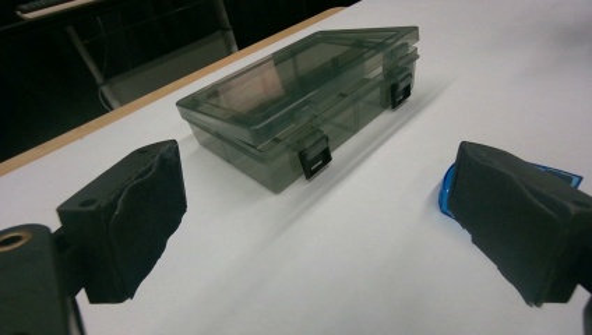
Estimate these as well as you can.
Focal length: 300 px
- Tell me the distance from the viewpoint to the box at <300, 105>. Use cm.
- 20.6 cm
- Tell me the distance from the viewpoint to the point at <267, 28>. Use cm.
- 252.5 cm
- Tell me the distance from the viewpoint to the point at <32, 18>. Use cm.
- 84.2 cm
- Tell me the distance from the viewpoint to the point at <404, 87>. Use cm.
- 27.6 cm
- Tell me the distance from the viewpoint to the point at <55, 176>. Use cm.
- 30.7 cm
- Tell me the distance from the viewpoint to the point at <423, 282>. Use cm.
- 15.5 cm
